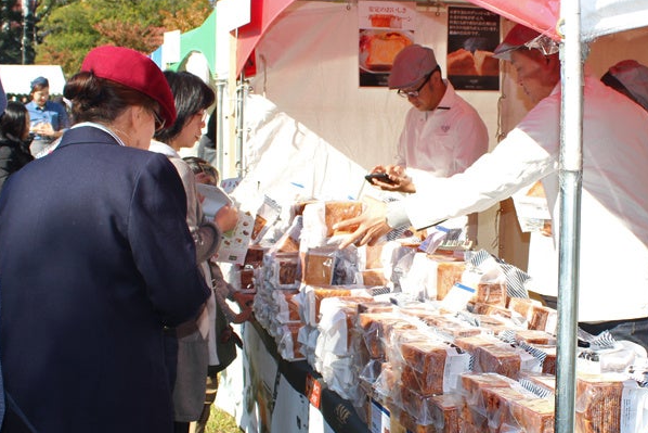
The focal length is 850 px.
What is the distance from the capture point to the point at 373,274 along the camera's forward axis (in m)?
3.28

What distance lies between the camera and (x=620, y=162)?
260cm

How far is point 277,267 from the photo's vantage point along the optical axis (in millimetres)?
3414

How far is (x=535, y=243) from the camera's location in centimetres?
317

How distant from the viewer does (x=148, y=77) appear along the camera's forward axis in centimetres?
217

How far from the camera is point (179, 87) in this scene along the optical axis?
10.5 feet

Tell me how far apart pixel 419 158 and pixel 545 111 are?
289 cm

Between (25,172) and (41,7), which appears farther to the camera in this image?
(41,7)

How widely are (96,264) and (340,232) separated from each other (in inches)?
65.2

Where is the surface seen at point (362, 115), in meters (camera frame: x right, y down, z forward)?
(0.29, -0.74, 6.36)

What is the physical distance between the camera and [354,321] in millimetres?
2649

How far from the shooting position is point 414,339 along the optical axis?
2.27 metres

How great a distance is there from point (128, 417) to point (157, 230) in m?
0.43

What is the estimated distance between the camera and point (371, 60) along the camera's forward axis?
617 centimetres

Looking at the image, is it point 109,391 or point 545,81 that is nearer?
point 109,391

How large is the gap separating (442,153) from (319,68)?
151 centimetres

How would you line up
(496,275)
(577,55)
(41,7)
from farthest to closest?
1. (41,7)
2. (496,275)
3. (577,55)

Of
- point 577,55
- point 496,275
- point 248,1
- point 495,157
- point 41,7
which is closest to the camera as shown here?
point 577,55

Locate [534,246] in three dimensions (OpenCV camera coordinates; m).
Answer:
(0.80, 0.11, 3.17)

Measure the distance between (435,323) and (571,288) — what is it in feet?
3.25

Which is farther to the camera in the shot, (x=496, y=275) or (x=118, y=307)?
(x=496, y=275)

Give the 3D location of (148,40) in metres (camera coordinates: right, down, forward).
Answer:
(-7.08, -7.14, 35.98)

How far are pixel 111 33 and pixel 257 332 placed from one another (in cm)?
3470
